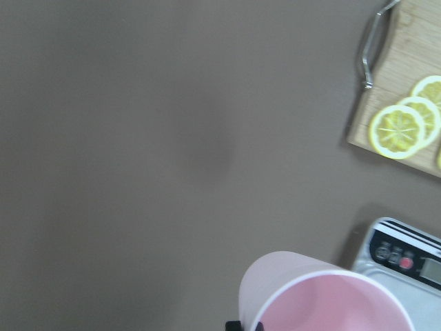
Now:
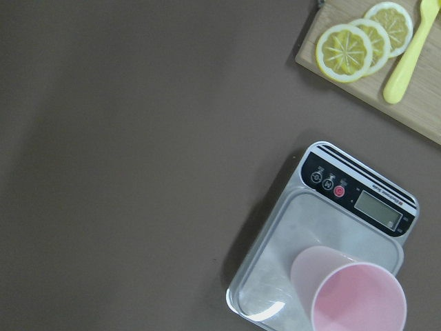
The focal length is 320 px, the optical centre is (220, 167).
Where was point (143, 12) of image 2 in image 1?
[129, 71]
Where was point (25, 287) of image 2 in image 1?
out of view
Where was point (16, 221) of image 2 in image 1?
out of view
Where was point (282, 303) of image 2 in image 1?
out of view
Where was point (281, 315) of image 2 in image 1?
out of view
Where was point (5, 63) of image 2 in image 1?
out of view
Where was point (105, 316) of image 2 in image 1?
out of view
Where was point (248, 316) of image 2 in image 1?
out of view
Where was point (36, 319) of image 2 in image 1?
out of view
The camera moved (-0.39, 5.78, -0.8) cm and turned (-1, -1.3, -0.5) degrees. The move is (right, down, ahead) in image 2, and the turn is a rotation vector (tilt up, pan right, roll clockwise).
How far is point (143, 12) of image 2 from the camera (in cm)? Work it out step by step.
Match in image 1: (129, 71)
Lens distortion: small
Corrected for the turn = (129, 71) rotated by (1, 1.3, 0.5) degrees = (137, 65)
Parallax in y = 65 - 12 = 53 px
Pixels from centre = 65 - 167 = -102 px
Depth = (focal length * move down - pixels from centre * move ahead) / parallax = (320 * 5.78 - (-102) * (-0.8)) / 53 = (1849.6 - 81.6) / 53 = 1768 / 53 = 33.4 cm
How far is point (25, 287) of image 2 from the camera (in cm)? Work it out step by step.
Match in image 1: out of view, so can't triangulate
Depth: about 33.0 cm
